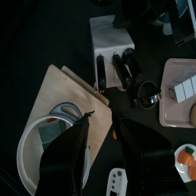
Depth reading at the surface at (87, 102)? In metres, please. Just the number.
0.233
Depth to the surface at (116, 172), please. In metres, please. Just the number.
0.343
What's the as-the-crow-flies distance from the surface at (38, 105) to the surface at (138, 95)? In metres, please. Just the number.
0.247
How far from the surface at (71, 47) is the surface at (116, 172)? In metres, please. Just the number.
0.290
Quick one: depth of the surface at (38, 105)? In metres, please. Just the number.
0.231
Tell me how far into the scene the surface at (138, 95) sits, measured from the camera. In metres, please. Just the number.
0.331
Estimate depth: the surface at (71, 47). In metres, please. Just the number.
0.320
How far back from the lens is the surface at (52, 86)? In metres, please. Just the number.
0.227
